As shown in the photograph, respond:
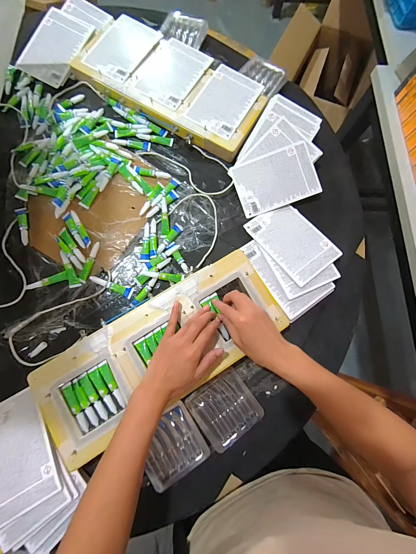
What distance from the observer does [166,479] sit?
409mm

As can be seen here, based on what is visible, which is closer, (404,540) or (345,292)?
(404,540)

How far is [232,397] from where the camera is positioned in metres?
0.443

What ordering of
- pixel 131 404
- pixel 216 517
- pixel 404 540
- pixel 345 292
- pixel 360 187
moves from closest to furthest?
pixel 404 540 → pixel 131 404 → pixel 216 517 → pixel 345 292 → pixel 360 187

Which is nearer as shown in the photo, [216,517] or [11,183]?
[216,517]

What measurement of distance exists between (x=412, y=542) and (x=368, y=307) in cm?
129.3

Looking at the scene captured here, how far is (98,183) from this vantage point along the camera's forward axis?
19.25 inches

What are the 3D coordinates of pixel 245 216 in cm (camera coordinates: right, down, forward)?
(8.0, -13.0, 50.8)

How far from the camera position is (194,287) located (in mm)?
443

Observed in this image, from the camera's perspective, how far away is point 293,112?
509 millimetres

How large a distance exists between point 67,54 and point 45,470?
0.843 meters

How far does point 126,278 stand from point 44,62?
550 millimetres

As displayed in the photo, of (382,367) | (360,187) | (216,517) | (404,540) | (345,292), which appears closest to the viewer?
(404,540)

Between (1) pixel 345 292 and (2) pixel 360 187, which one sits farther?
(2) pixel 360 187

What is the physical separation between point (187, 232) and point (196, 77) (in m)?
0.350

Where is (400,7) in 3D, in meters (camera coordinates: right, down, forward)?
(0.495, -0.698, 0.595)

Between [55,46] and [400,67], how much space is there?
83.5 centimetres

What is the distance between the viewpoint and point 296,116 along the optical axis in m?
0.508

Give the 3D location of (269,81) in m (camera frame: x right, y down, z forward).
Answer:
(0.148, -0.475, 0.565)

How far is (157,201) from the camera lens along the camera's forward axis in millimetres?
492

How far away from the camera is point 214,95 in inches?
20.30

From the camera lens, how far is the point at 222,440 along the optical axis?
0.425 metres

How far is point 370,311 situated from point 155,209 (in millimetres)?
1308
